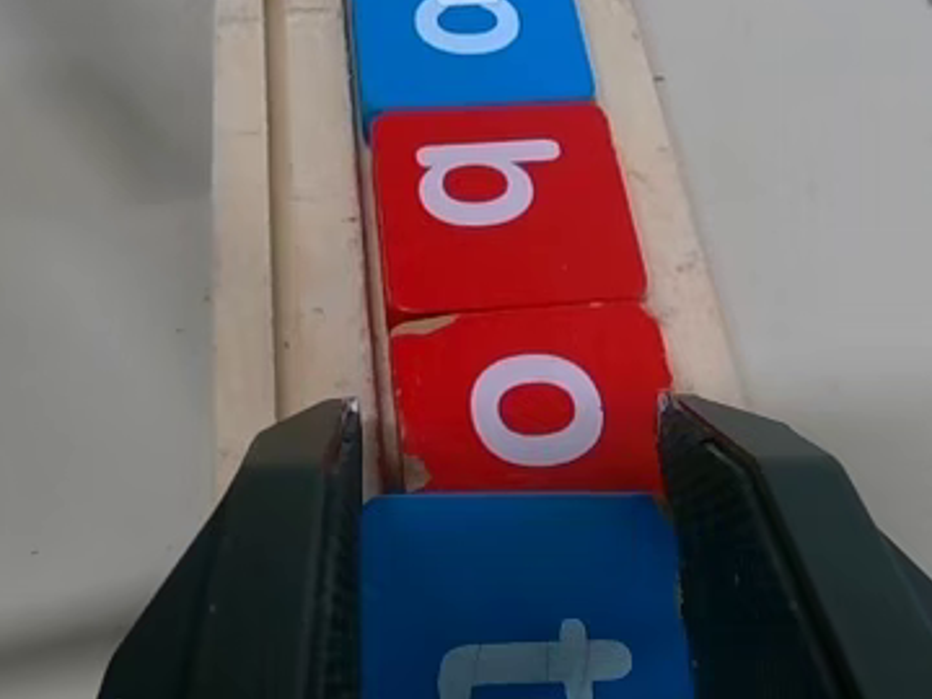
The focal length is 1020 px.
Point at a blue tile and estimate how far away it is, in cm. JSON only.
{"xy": [469, 24], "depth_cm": 14.4}
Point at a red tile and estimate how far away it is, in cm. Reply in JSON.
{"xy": [500, 203], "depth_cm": 12.8}
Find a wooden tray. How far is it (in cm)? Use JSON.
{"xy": [265, 252], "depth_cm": 13.2}
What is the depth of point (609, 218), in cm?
12.7
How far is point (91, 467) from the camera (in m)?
0.122
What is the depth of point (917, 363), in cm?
13.2
